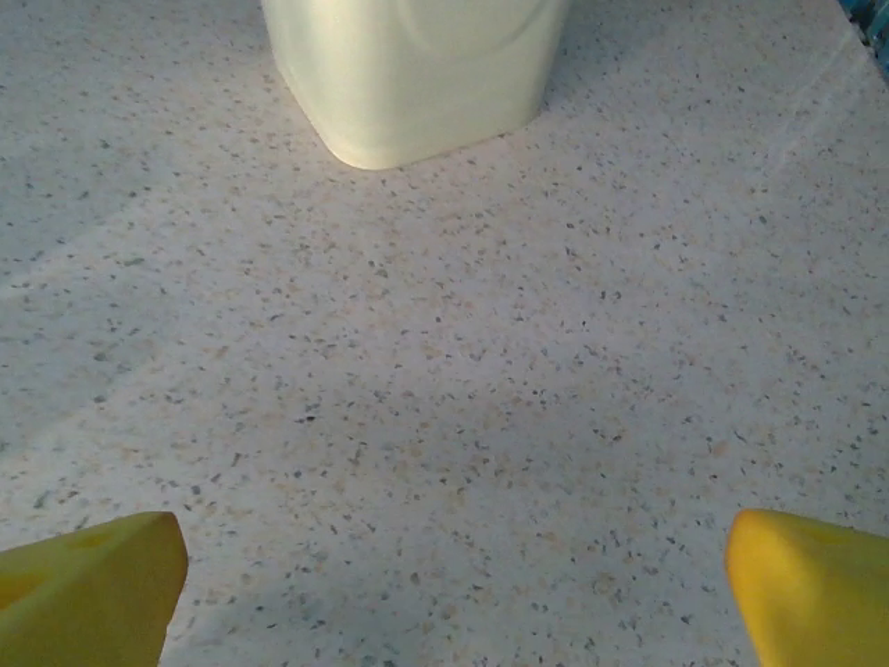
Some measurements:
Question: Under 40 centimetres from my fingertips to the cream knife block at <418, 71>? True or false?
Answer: true

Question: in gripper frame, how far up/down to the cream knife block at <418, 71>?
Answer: 7.2 centimetres up

